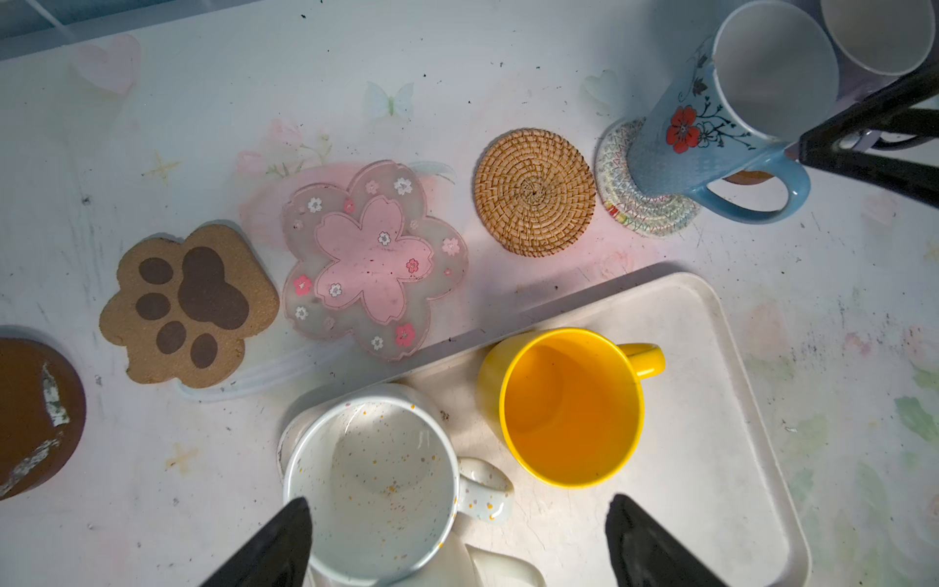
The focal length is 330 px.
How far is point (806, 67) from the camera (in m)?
0.205
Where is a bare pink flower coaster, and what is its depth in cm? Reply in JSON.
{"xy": [383, 258], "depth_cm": 27.3}
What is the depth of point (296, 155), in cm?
27.4
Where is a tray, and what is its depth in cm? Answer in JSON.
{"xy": [702, 475], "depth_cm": 28.0}
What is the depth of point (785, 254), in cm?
30.7
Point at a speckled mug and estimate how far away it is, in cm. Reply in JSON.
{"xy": [383, 480], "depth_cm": 25.3}
